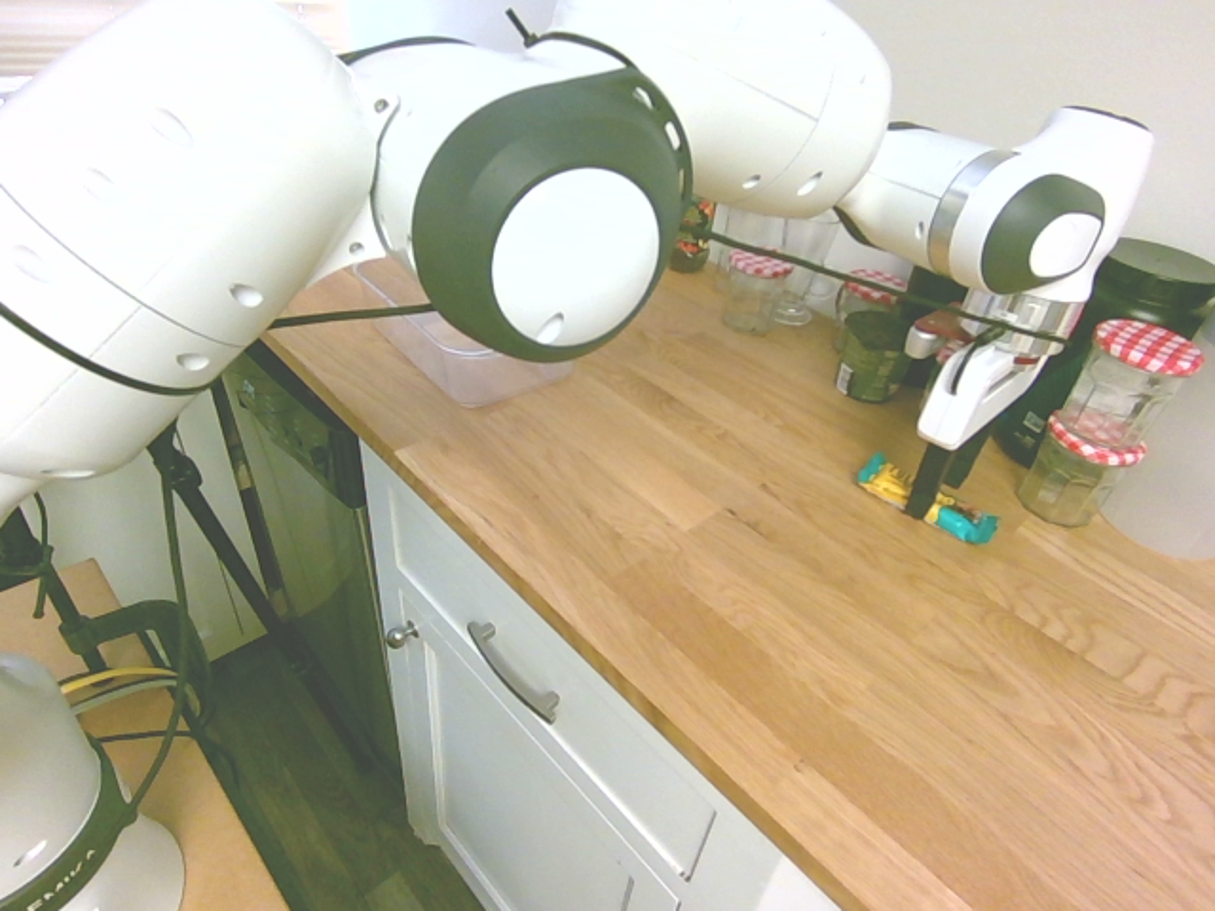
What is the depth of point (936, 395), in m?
0.590
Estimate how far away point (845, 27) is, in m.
0.341
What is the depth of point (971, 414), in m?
0.583
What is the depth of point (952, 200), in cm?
51.2
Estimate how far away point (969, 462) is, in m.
0.727
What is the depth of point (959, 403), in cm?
57.9
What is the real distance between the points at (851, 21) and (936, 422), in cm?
34.1
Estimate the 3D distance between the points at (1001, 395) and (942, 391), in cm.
8.7
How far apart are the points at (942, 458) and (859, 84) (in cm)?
38.6
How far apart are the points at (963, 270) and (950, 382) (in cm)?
9.7
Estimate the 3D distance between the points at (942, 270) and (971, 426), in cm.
13.7
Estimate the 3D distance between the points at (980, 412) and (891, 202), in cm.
19.0
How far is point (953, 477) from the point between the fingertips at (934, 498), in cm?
4.1
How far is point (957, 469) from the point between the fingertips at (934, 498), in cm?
4.4
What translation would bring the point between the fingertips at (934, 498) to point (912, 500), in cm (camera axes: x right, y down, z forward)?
-3.7, 0.0, -3.6
